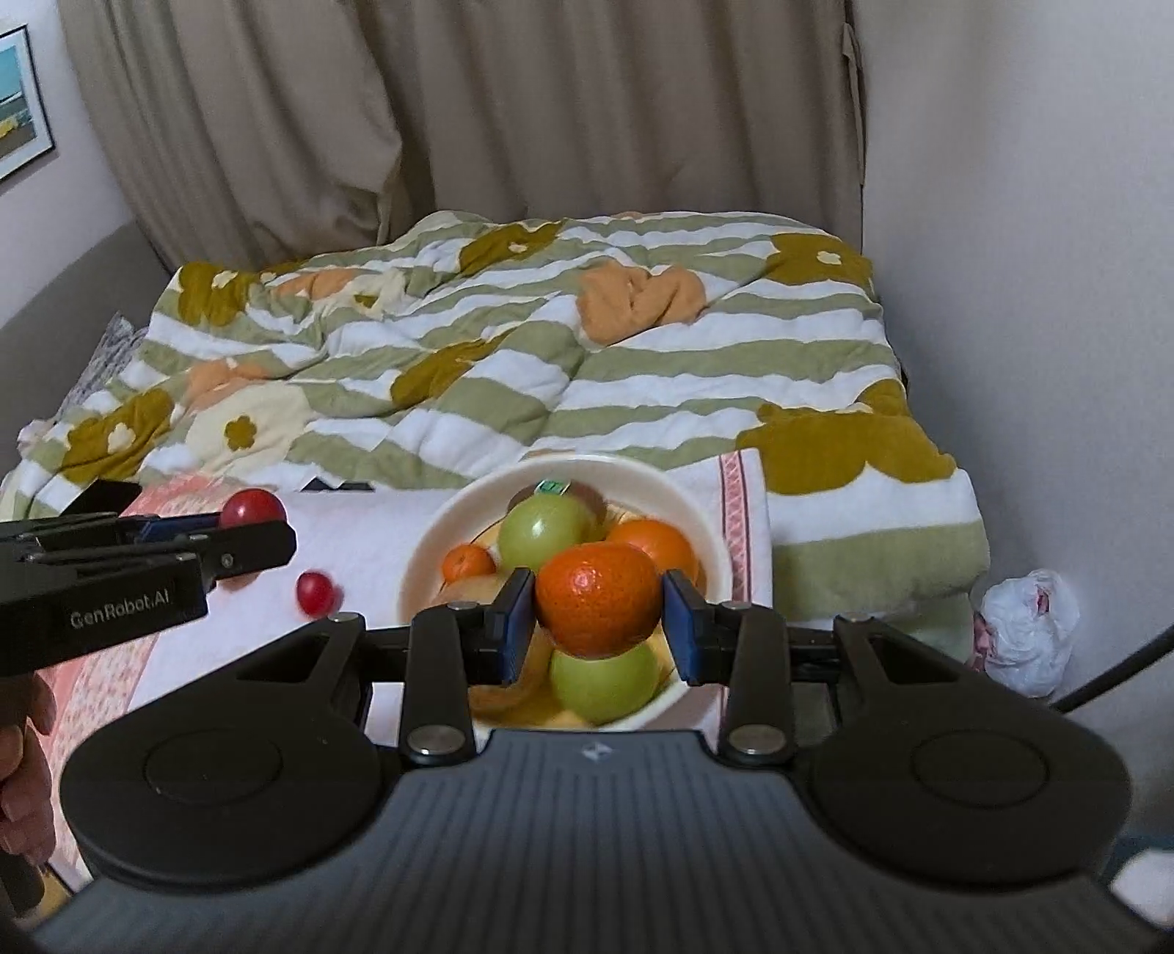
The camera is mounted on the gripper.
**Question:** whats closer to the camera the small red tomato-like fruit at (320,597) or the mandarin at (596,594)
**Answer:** the mandarin

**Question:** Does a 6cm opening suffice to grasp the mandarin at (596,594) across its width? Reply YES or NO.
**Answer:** YES

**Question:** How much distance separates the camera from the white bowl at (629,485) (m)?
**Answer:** 0.360m

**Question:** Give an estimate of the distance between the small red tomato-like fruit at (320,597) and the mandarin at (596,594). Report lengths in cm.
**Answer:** 29.2cm

